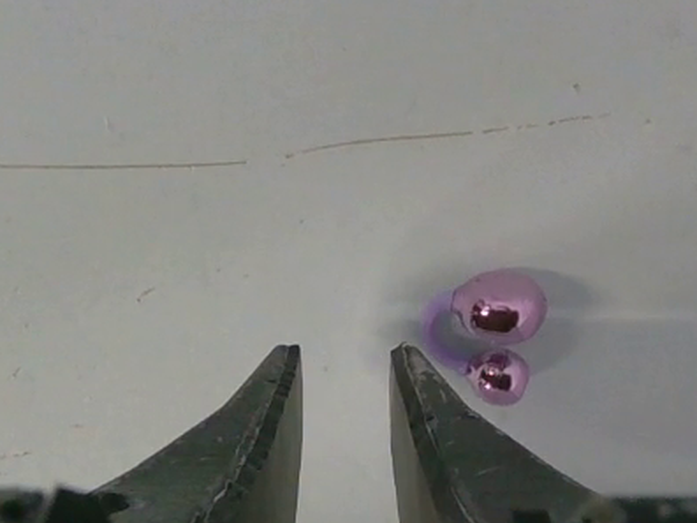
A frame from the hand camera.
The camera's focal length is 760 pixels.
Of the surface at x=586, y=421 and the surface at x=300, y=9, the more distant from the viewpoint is the surface at x=586, y=421.
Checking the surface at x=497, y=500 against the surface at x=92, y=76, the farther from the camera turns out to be the surface at x=92, y=76.
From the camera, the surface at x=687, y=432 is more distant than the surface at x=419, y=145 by 25 mm.
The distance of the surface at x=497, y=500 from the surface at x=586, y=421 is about 114 mm.
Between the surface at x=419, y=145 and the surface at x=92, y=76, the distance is 67 mm.
